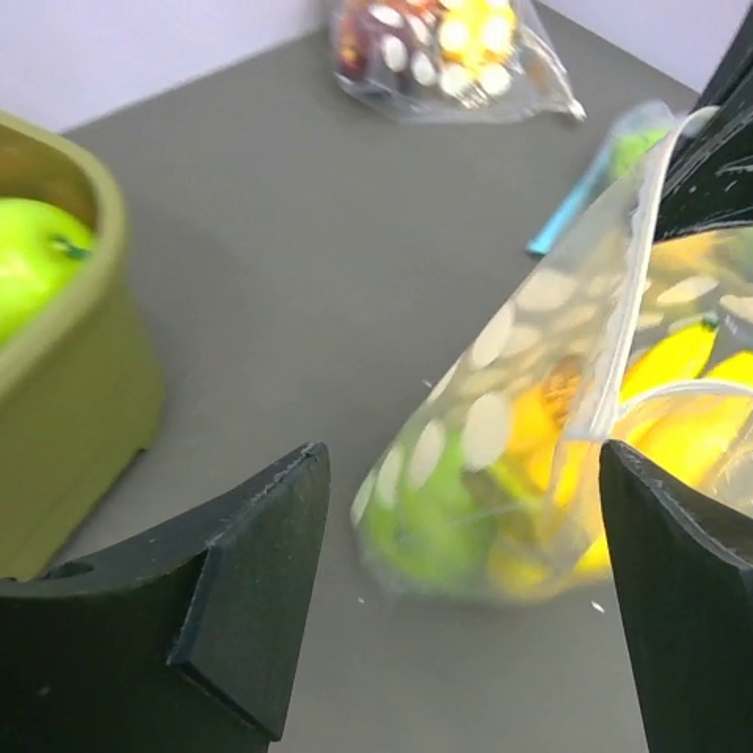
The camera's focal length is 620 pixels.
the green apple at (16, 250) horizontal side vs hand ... left
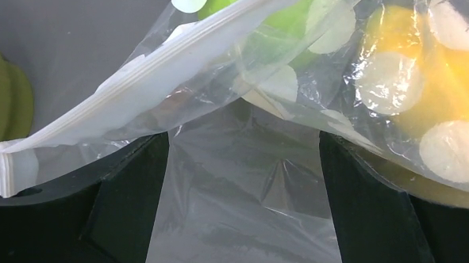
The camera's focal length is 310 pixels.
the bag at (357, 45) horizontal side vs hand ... right
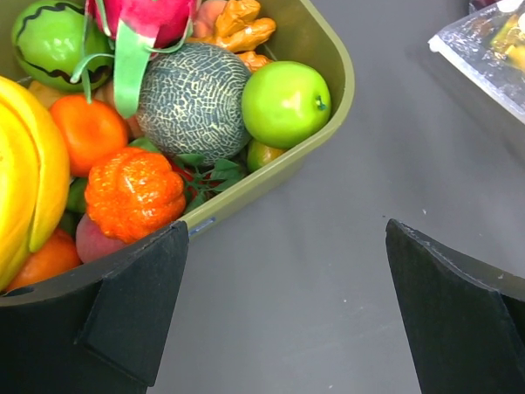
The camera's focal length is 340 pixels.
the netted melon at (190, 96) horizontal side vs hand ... left
